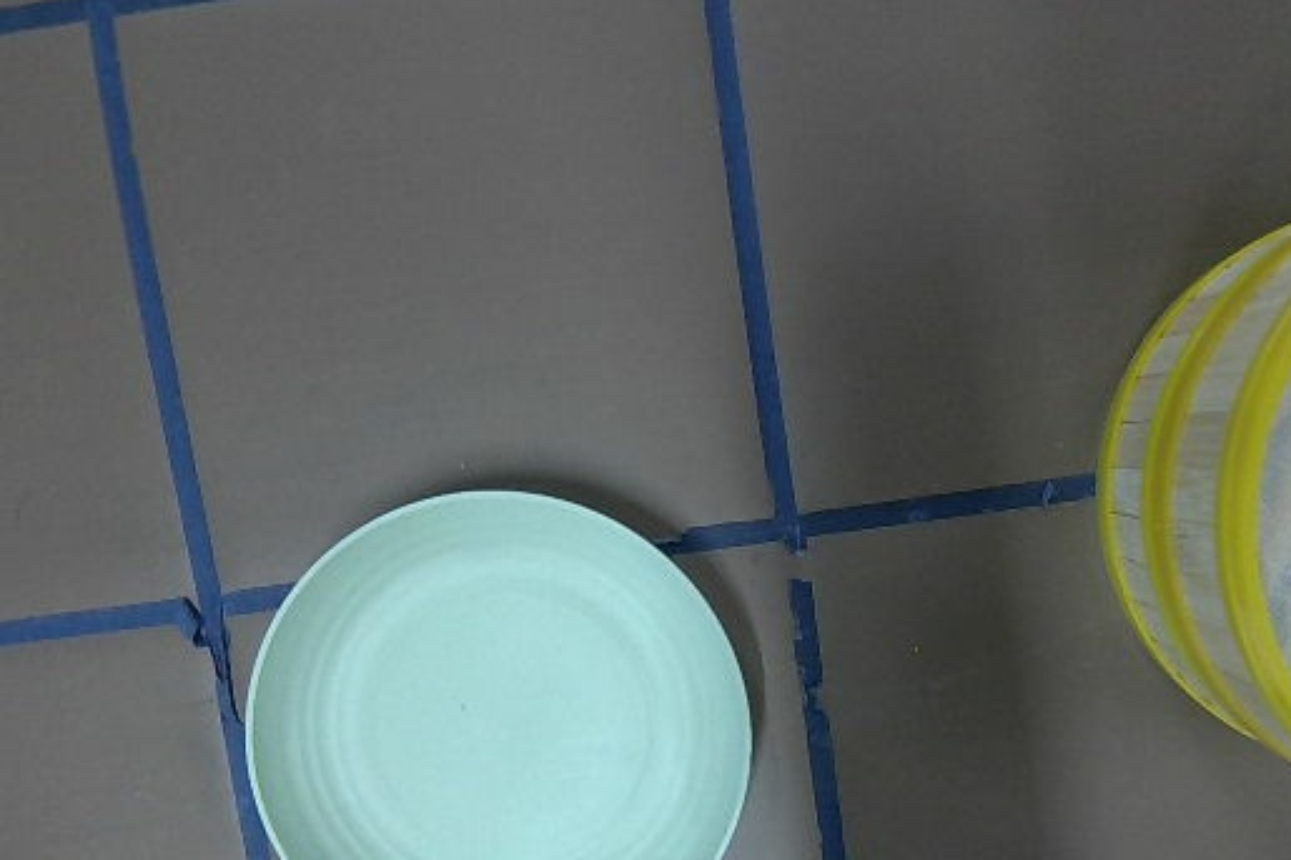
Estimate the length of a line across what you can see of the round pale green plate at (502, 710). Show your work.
Actual size ≈ 19.8 cm
Edges: (253, 673), (742, 796)
Size in pixels = √((742 − 253)² + (796 − 673)²) = 504 px
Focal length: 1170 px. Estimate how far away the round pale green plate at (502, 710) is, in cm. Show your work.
Depth = focal length × actual size ÷ size in pixels = 1170 × 19.8 ÷ 504 = 46.0 cm
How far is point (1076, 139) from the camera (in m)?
0.46
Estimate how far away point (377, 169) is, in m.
0.46
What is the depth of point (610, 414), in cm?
47.5
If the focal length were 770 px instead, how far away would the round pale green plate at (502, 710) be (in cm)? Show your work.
Depth = focal length × actual size ÷ size in pixels = 770 × 19.8 ÷ 504 = 30.2 cm
